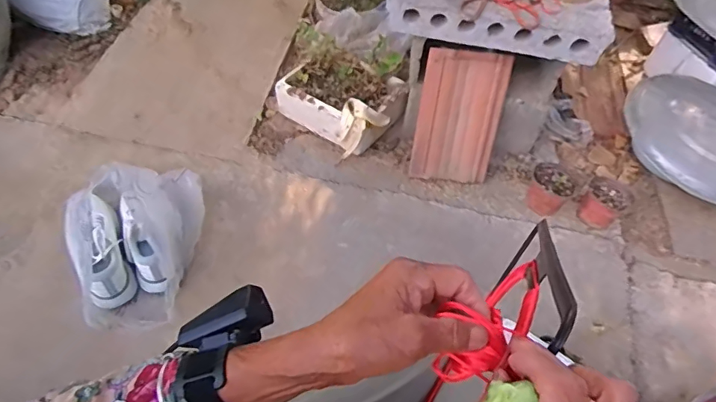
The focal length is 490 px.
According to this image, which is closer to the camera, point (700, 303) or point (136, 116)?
point (700, 303)

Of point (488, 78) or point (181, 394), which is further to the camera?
point (488, 78)

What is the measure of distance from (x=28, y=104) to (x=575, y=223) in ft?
5.333

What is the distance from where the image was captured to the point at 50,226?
3.760 ft

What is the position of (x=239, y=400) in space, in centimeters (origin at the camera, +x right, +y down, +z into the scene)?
(-7.8, 13.1, 31.9)

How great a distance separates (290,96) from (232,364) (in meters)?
1.115

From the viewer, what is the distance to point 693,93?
1.356 meters

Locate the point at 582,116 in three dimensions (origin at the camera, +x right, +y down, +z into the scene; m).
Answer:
(0.708, -0.265, 1.532)

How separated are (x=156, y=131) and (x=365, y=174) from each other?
2.043 feet

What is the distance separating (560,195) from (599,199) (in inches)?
4.38

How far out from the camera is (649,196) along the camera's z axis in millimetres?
1355

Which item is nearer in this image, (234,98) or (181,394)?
(181,394)

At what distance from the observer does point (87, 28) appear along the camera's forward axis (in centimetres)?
165.3

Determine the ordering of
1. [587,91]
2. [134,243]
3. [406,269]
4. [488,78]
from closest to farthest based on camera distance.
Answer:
1. [406,269]
2. [134,243]
3. [488,78]
4. [587,91]

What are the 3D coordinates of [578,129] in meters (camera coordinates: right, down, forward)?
(0.676, -0.219, 1.493)

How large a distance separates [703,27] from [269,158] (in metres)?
1.300

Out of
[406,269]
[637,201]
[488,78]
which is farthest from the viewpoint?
[637,201]

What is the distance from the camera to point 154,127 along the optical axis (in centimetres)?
141.5

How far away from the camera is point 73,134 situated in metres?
1.360

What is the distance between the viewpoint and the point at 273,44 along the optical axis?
1.569 m

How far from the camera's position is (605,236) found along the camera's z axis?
1260 mm

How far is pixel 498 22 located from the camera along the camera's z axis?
103.7 cm

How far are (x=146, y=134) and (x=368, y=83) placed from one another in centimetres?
65.5
